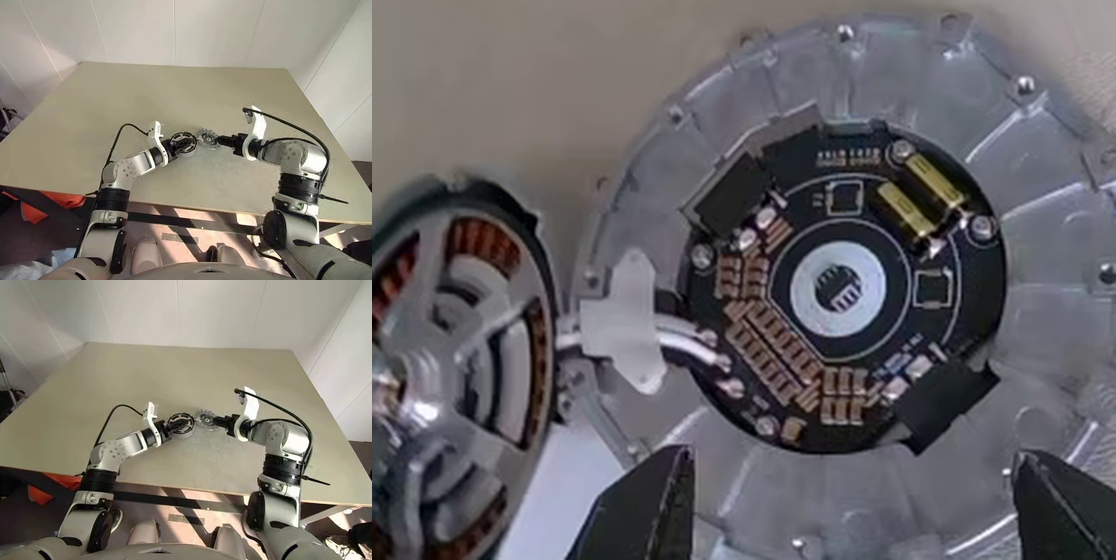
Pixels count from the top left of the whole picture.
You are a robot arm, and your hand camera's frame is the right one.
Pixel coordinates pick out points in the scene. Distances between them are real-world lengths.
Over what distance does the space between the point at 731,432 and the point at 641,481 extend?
0.059m

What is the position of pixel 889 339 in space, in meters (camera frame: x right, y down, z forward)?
(0.022, 0.009, 0.149)

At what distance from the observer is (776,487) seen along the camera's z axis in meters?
0.147

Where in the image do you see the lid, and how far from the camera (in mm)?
[1042, 272], 144 mm

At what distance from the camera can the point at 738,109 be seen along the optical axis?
0.161m

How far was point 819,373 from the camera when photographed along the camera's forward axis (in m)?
0.151

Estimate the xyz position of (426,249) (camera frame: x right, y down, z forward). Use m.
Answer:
(-0.062, -0.006, 0.191)

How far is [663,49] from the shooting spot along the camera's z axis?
220 mm

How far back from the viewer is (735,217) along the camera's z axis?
0.159 metres

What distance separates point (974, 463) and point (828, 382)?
0.025m

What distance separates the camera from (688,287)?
0.158 metres

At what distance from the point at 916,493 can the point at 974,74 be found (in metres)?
0.065

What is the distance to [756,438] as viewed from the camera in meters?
0.152

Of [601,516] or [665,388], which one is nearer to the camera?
[601,516]

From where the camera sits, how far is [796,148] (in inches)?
6.24

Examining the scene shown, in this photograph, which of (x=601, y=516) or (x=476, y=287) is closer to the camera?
(x=601, y=516)

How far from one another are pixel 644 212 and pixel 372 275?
69mm
